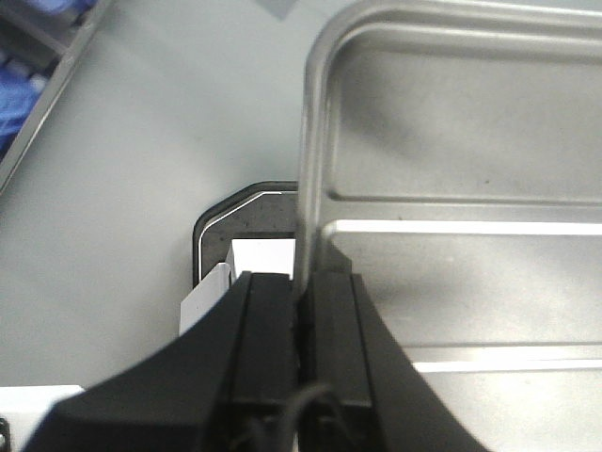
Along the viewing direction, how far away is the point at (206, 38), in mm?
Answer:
939
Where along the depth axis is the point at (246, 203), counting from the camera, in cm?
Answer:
85.2
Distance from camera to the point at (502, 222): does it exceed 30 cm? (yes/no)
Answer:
no
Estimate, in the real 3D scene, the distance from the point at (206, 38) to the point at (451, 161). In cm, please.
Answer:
91.0
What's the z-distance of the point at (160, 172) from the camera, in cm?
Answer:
90.5
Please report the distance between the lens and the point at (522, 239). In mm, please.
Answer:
125
